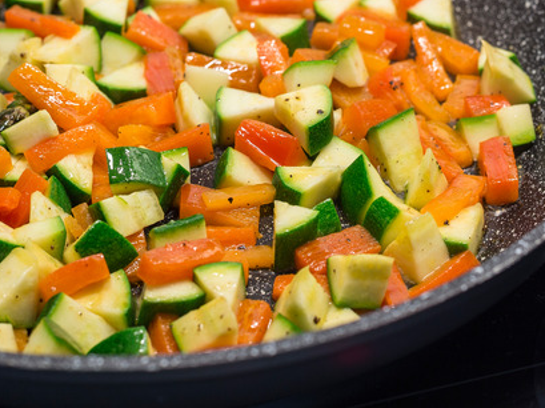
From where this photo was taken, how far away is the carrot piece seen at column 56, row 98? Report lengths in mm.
414 mm
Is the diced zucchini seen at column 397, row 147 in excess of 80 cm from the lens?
No
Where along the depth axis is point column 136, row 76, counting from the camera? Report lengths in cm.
42.7 cm
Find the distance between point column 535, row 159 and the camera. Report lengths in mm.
412 mm
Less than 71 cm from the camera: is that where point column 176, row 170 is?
Yes
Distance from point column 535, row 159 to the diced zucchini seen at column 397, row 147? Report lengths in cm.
4.3 cm
